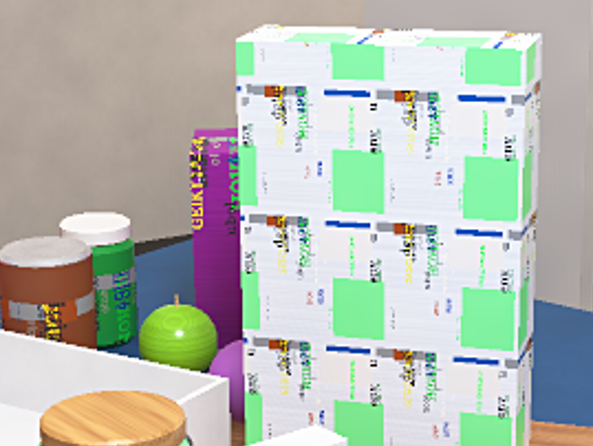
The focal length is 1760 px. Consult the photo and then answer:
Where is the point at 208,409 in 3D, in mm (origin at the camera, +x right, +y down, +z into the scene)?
(-60, 128, 1206)

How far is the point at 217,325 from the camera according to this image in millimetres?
1434

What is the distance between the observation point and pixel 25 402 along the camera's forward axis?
4.362 feet

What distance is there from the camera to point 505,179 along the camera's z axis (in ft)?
3.636

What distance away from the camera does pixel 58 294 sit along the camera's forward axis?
134.6 centimetres

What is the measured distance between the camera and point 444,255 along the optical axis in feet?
3.716

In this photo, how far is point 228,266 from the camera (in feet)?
4.661

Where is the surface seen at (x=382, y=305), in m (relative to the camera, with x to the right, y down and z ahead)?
(0.056, 0.054, 1.154)

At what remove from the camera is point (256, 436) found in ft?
3.955

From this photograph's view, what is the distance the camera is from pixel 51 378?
1.308 meters

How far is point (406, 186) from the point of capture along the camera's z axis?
1128 millimetres
